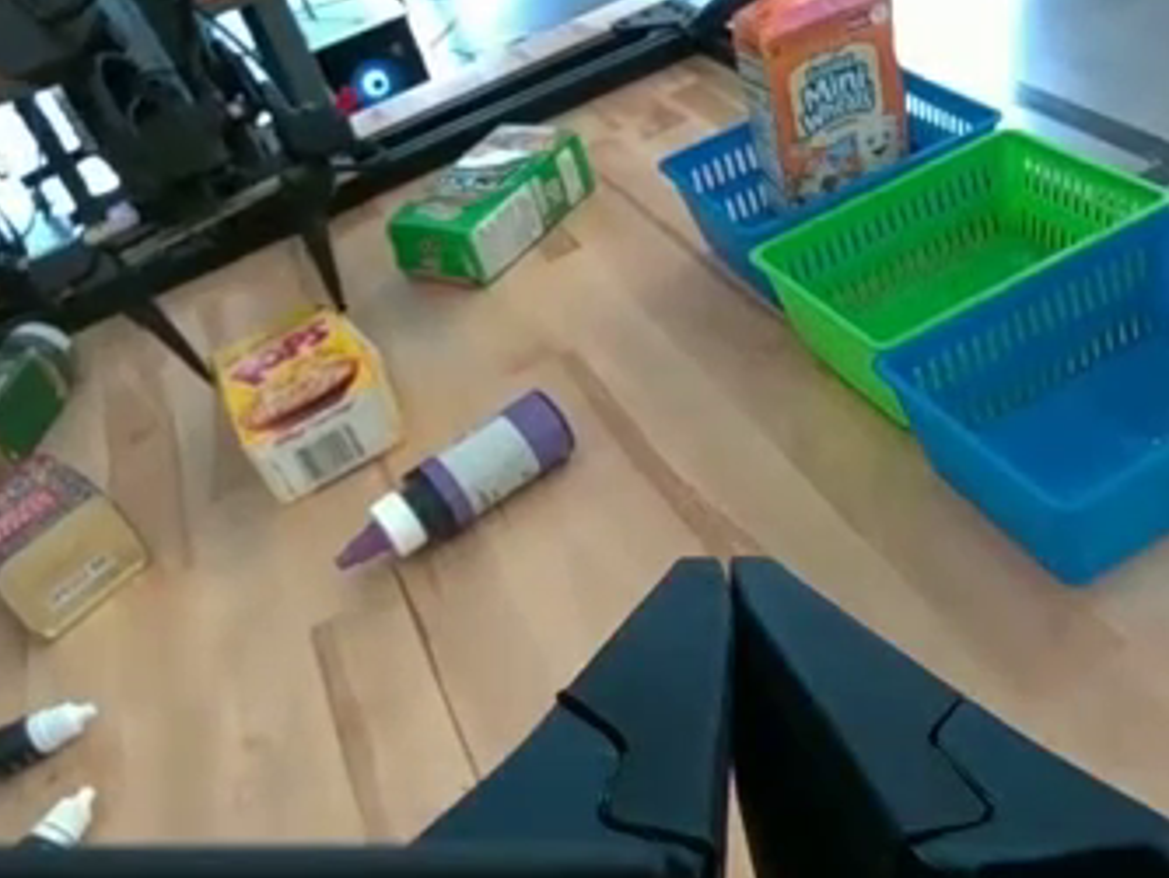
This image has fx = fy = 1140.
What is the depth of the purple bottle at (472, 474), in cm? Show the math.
True span ≈ 12.0 cm
Edge pixels: (338, 565), (562, 415)
Apparent span = √((562 − 338)² + (565 − 415)²) = 270 px
Distance from the camera = focal length × true span ÷ apparent span = 1140 × 12.0 ÷ 270 = 50.7 cm
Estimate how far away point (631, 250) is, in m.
0.679
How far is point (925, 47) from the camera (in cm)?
275.1
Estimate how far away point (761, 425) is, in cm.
52.5
